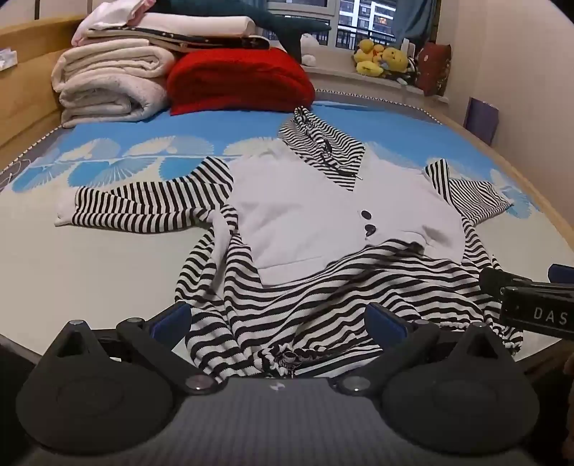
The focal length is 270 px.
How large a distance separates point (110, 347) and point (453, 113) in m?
1.834

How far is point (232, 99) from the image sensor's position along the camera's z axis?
881mm

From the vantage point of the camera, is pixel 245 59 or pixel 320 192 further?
pixel 245 59

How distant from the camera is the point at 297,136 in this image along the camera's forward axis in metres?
0.688

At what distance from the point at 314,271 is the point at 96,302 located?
304mm

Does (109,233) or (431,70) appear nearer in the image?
(109,233)

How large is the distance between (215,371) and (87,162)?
2.281 ft

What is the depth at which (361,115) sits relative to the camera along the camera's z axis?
1002mm

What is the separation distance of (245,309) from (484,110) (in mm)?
1593

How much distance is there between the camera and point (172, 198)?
0.441 metres

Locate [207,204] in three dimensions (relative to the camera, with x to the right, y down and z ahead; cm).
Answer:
(-11.9, -6.2, 43.6)

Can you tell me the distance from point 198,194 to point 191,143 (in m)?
0.312

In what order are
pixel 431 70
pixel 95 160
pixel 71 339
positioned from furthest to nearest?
pixel 431 70 > pixel 95 160 > pixel 71 339

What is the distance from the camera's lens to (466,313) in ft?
0.972

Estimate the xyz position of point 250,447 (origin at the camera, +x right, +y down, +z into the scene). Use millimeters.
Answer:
(-5, 40, 40)

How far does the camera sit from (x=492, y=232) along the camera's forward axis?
18.24 inches

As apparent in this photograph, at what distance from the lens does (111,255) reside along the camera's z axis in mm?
358

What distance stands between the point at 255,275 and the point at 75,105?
1.112 metres

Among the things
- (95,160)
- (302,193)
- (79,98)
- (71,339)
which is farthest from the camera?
(79,98)

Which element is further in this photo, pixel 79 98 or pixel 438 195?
pixel 79 98

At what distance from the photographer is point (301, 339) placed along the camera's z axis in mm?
281

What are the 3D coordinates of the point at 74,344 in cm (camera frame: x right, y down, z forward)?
(-7.3, 3.7, 6.9)

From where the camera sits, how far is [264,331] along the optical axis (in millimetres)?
281
